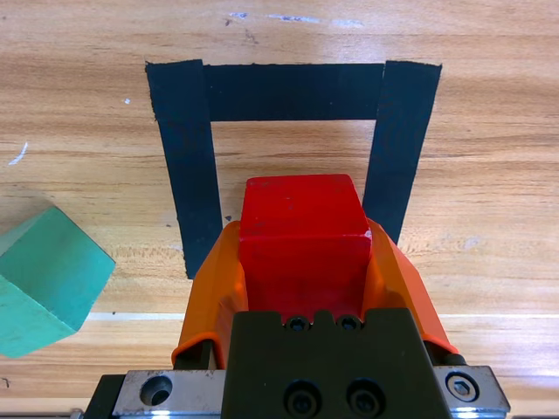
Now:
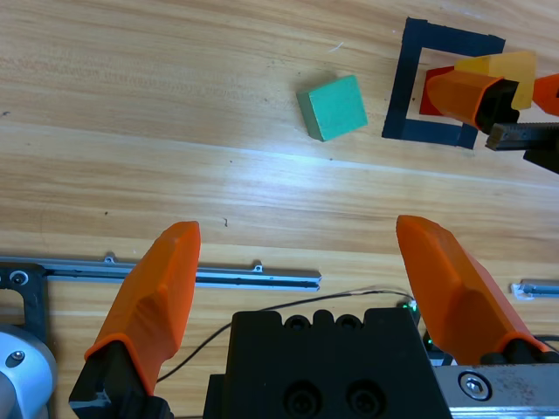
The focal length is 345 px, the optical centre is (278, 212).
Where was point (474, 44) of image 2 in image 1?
[350, 90]
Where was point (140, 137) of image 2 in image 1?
out of view
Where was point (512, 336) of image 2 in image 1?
on the gripper
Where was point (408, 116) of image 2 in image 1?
hidden
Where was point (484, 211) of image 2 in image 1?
hidden
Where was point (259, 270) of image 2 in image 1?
out of view
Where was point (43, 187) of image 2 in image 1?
out of view
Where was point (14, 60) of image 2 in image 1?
out of view
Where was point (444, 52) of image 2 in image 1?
[270, 123]
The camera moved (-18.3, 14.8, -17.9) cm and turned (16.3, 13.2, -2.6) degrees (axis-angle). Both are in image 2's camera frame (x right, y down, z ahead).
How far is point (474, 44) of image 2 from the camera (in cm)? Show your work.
In image 1: (350, 90)
Lens distortion: small
Without the rotation = (350, 90) rotated by (-16.3, -13.2, 2.6) degrees = (270, 196)
Disparity in x = 270 - 474 = -204 px
Pixels from centre = 270 - 278 = -8 px
Depth = (focal length · move right - pixels from centre · move ahead) / disparity = (345 · (-18.3) - (-8) · (-17.9)) / (-204) = (-6313.5 - 143.2) / (-204) = -6456.7 / (-204) = 31.7 cm
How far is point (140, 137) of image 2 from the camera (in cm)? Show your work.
In image 1: out of view, so can't triangulate
Depth by eye ≈ 28.5 cm
